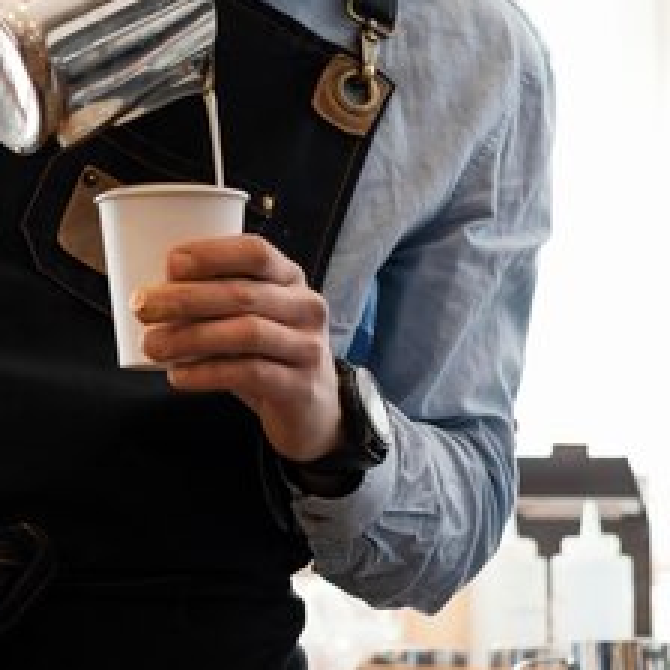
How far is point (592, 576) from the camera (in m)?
2.595
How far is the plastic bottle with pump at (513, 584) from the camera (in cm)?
272.1
